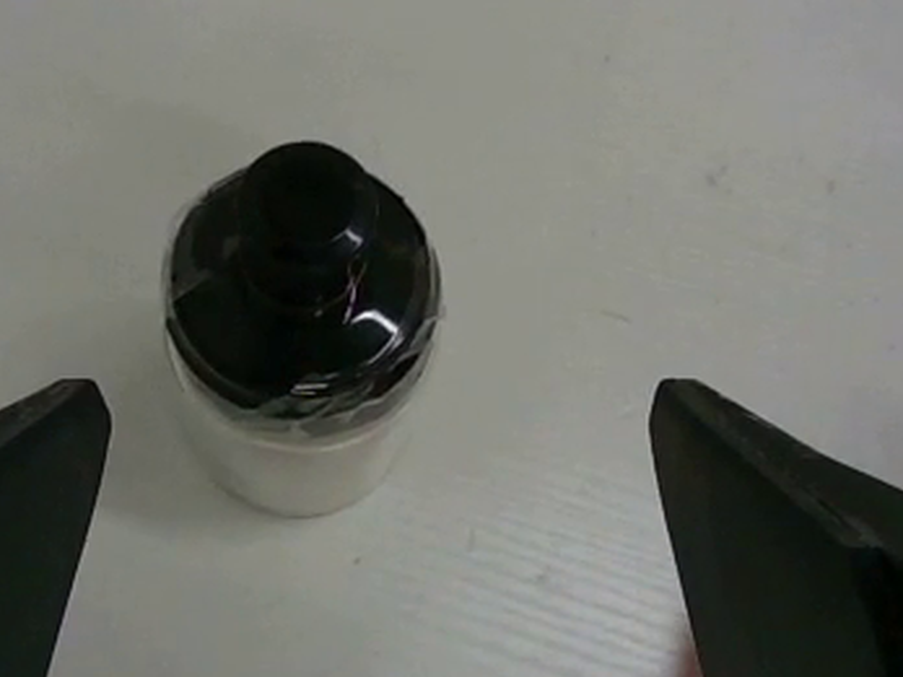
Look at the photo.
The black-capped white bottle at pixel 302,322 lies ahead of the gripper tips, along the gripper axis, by 3.7 cm.
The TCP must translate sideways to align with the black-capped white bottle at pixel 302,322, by 1.5 cm to the left.
